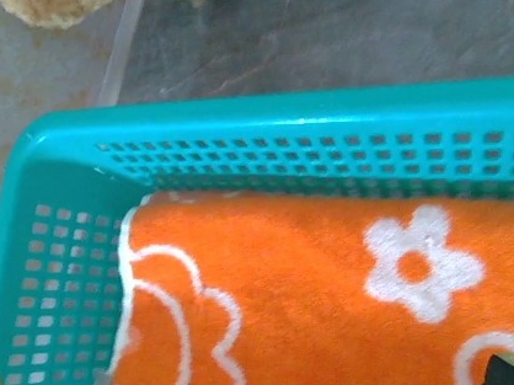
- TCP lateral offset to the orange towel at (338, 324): 5 cm right
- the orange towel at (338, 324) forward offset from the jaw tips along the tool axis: 11 cm
